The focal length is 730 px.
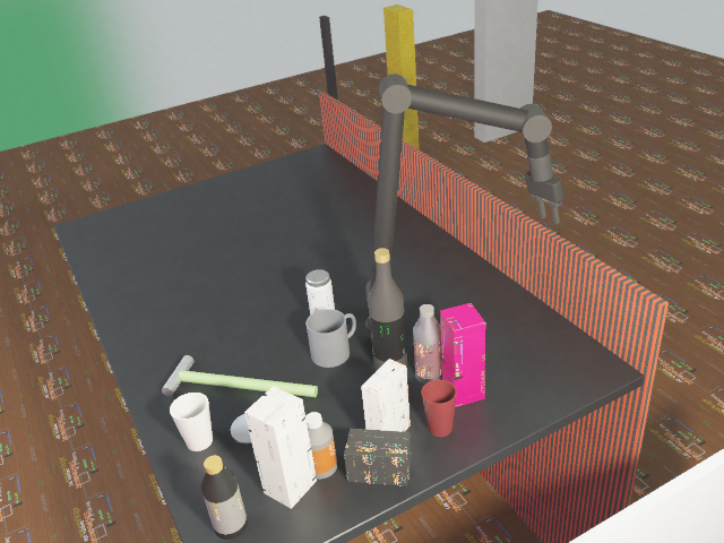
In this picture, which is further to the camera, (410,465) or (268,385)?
(268,385)

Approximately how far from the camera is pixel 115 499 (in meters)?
2.491

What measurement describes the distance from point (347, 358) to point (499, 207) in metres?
0.540

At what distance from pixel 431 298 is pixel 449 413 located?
474mm

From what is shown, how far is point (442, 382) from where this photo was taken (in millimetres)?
1442

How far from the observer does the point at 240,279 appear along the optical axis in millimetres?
1978

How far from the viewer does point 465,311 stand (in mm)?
1447

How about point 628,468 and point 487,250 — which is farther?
point 487,250

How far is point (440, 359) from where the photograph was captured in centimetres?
155.5

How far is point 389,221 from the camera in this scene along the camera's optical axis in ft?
5.075

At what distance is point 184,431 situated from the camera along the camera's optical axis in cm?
143.4

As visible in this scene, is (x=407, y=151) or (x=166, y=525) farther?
(x=166, y=525)

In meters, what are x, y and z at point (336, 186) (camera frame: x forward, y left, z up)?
(2.392, 0.084, 0.281)

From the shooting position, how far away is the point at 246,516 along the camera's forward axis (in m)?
1.311

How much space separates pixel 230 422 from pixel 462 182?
87.4cm

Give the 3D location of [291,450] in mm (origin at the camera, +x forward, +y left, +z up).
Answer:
(1282, 125, -316)

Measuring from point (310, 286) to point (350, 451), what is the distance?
1.599 ft
